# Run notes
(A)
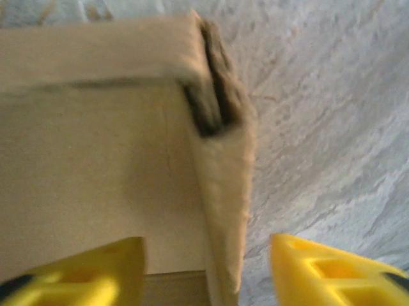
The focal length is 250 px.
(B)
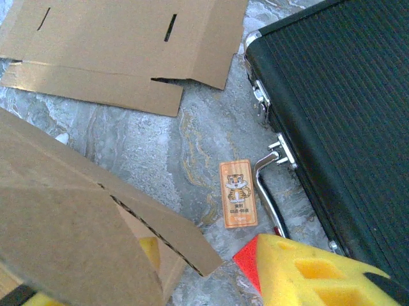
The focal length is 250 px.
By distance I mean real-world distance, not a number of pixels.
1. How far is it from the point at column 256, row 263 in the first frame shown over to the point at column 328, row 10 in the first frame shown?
roughly 0.139 metres
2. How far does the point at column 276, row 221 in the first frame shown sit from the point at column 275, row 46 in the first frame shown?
Just about 0.086 metres.
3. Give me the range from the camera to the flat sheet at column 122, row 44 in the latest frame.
Maybe 0.305 metres.
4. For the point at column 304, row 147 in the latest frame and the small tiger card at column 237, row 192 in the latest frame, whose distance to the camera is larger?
The small tiger card at column 237, row 192 in the latest frame, I'd say.
